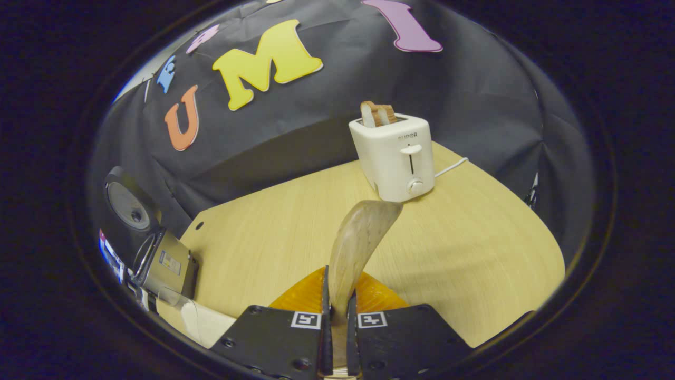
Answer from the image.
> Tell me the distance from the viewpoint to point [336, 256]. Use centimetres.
approx. 9.1 cm
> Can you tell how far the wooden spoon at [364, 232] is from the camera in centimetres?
approx. 8.9 cm
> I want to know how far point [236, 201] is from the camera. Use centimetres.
approx. 65.2 cm
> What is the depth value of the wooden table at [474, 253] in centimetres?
approx. 19.0 cm
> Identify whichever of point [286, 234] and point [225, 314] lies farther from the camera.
point [286, 234]
